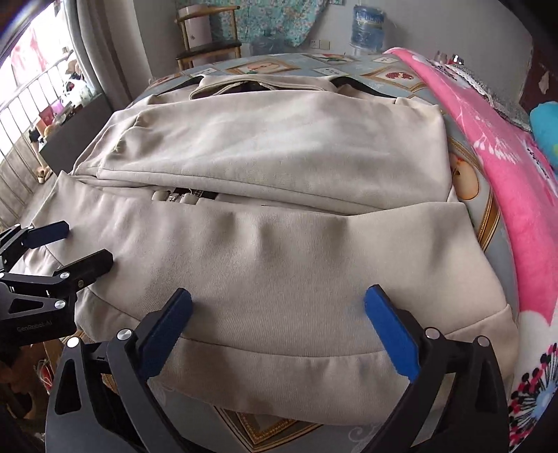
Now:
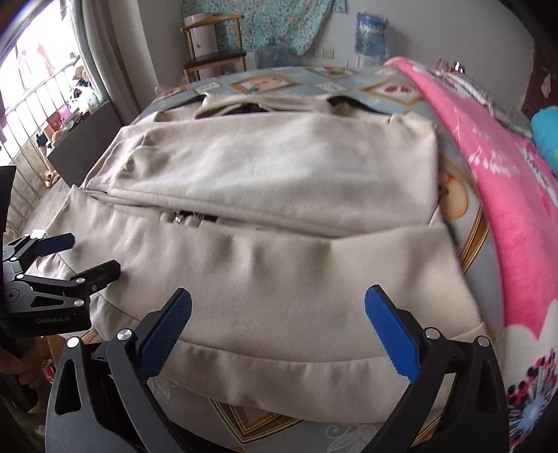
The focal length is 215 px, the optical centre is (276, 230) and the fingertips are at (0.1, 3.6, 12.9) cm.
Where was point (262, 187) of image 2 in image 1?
[267, 160]
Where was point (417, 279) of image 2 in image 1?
[442, 257]
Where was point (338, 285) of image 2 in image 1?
[358, 265]
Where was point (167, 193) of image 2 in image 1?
[160, 170]
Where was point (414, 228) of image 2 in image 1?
[434, 204]
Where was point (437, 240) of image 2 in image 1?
[458, 218]
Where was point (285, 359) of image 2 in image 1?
[303, 354]
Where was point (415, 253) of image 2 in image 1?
[438, 230]
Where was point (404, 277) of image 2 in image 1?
[429, 254]
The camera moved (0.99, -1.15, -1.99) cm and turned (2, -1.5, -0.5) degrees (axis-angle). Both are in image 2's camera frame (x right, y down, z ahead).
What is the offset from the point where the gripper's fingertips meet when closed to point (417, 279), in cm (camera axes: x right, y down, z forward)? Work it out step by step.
In image 1: (442, 257)
Lens distortion: too large to triangulate
Depth by eye ≈ 12.1 cm
Right of the camera ≈ 9.7 cm
Down from the camera ≈ 3.3 cm
Offset = (right, down, depth) - fingertips = (9.7, 3.3, 12.1) - (0.1, 3.6, 12.9) = (9.6, -0.3, -0.8) cm
Is that point where the fingertips would close? no
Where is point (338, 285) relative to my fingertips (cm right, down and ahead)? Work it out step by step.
In image 1: (358, 265)
Lens distortion: small
With the camera's turn undone = (358, 265) rotated by (-2, 1.5, 0.5) degrees = (365, 274)
Shift in x = 365 - 338 = 27 px
Pixels from centre = 365 - 276 = 89 px
Depth = (focal length * move right - pixels from centre * move ahead) / shift = (215 * 0.99 - 89 * (-1.99)) / 27 = (212.85 - (-177.11)) / 27 = 389.96 / 27 = 14.4 cm
Right of the camera ≈ 4.4 cm
Down from the camera ≈ 3.9 cm
Offset = (right, down, depth) - fingertips = (4.4, 3.9, 14.4) - (0.1, 3.6, 12.9) = (4.3, 0.3, 1.5) cm
Is that point where the fingertips would close? maybe
